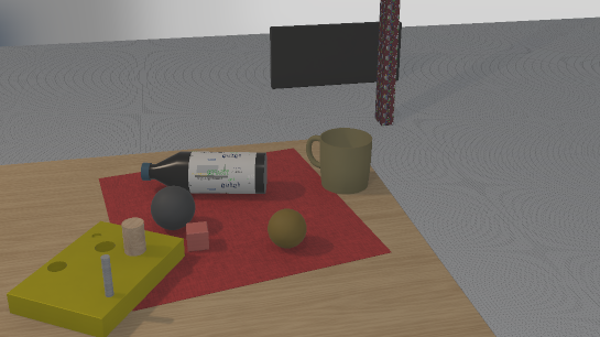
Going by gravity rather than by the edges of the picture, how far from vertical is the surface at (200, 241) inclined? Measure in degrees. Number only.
0

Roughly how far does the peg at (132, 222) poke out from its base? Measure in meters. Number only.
0.043

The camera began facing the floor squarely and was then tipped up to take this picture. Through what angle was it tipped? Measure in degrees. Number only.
64

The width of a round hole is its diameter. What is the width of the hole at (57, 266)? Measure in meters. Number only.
0.025

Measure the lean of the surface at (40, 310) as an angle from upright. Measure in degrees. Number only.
0

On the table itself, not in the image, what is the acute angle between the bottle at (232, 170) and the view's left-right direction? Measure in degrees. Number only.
2

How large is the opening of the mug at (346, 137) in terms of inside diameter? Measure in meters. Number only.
0.085

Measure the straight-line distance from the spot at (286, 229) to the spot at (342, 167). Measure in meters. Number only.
0.204

